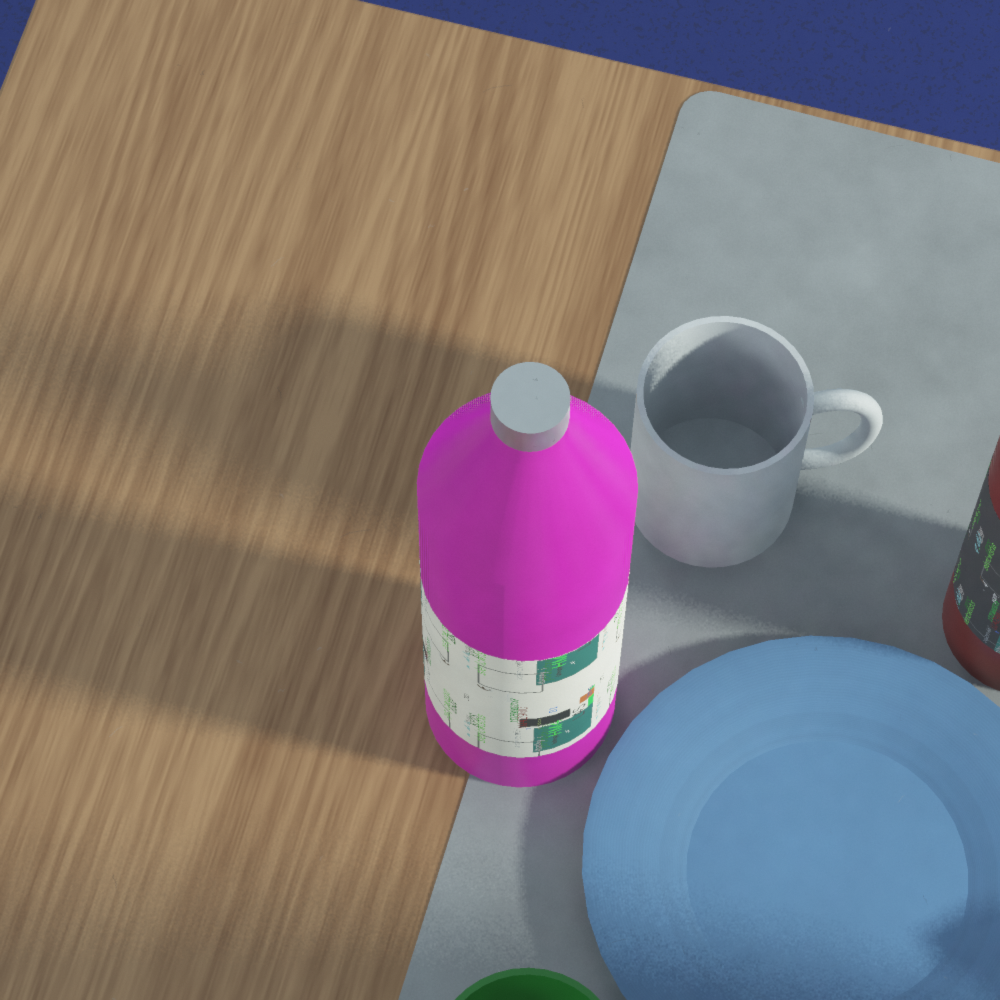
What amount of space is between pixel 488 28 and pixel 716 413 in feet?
3.592

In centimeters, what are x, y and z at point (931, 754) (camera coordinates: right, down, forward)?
(19.7, 11.6, 146.7)

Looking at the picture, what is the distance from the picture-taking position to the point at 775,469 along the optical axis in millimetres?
1431

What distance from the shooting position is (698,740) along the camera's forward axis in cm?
146.6

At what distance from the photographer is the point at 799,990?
142.4cm

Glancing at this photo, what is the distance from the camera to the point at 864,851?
1451 mm

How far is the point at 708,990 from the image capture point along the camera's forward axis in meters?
1.418

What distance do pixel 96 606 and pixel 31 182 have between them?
0.765ft

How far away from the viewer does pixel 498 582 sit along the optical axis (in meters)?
1.256

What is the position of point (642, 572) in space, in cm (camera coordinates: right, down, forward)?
(6.7, 3.4, 151.2)

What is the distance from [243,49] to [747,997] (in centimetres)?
55.2

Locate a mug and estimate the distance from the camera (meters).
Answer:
(729, 422), 1.541 meters

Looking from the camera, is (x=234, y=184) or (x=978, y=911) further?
(x=234, y=184)

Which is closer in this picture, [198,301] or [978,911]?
[978,911]

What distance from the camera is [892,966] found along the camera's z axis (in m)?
1.429

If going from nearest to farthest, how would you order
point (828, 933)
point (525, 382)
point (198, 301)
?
point (525, 382) < point (828, 933) < point (198, 301)

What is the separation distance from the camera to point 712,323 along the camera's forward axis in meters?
1.453

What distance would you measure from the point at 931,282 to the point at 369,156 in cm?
28.7
